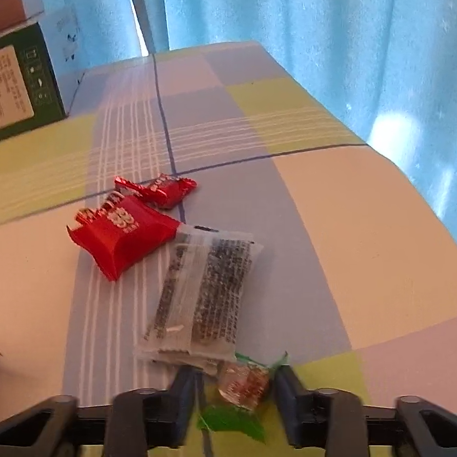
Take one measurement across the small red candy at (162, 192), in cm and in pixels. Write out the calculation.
True size ≈ 5.1 cm
Edges: (120, 192), (190, 192)
Apparent size = 190 - 120 = 70 px
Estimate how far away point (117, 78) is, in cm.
47.5
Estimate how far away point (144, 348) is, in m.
0.180
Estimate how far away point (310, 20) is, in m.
0.556
